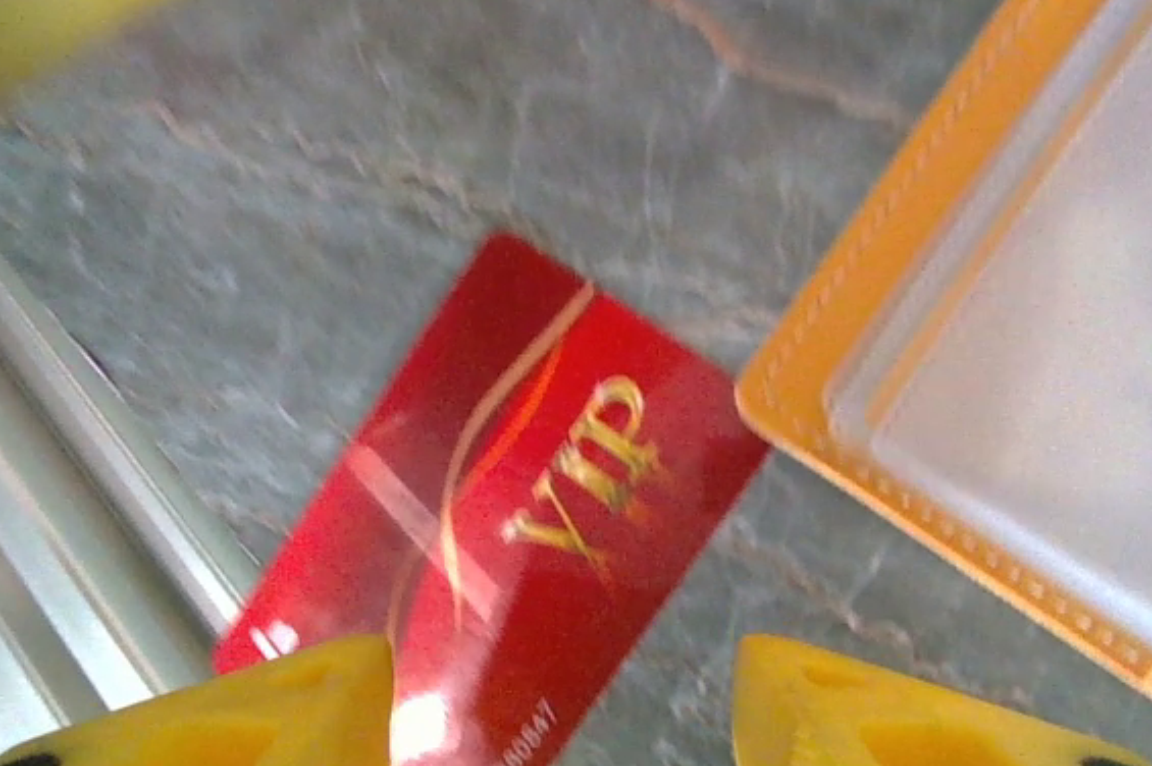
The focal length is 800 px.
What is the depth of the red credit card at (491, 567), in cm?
12.4
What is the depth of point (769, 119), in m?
0.115
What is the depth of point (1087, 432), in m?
0.091
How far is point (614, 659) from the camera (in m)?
0.112
